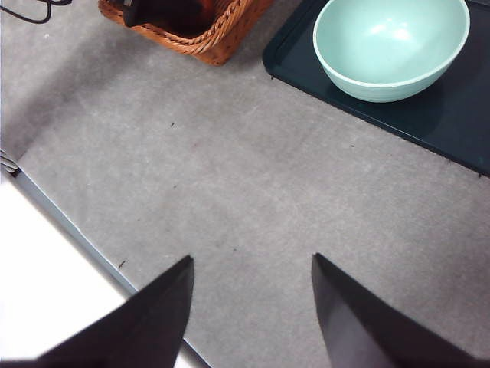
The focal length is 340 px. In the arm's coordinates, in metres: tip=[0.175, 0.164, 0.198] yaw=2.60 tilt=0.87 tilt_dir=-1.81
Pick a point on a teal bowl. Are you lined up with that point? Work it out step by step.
Teal bowl: at (390, 46)
Spot straight below the gripper: (323, 313)
Error right in the picture ≈ 0.087 m
Error up in the picture ≈ 0.244 m
Picture right, in the arm's axes = (cos(yaw), sin(yaw)) = (cos(2.60), sin(2.60)) = (-0.857, 0.516)
Picture up, in the arm's axes = (-sin(yaw), cos(yaw)) = (-0.516, -0.857)
Move = error right · picture right + error up · picture up = 0.087 · (-0.857, 0.516) + 0.244 · (-0.516, -0.857) = (-0.200, -0.164) m
Target = tip + move = (0.175, 0.164) + (-0.200, -0.164) = (-0.025, 0.000) m
Length of the move = √((-0.200)² + (-0.164)²) = 0.259 m
Lined up (within 0.02 m)? 0.259 ≥ 0.02, so no
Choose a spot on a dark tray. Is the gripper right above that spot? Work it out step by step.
Dark tray: at (459, 123)
Spot straight below the gripper: (323, 313)
Error right in the picture ≈ 0.127 m
Error up in the picture ≈ 0.149 m
Picture right, in the arm's axes = (cos(yaw), sin(yaw)) = (cos(2.60), sin(2.60)) = (-0.857, 0.516)
Picture up, in the arm's axes = (-sin(yaw), cos(yaw)) = (-0.516, -0.857)
Move = error right · picture right + error up · picture up = 0.127 · (-0.857, 0.516) + 0.149 · (-0.516, -0.857) = (-0.186, -0.062) m
Target = tip + move = (0.175, 0.164) + (-0.186, -0.062) = (-0.011, 0.102) m
Length of the move = √((-0.186)² + (-0.062)²) = 0.196 m
Lined up (within 0.02 m)? 0.196 ≥ 0.02, so no
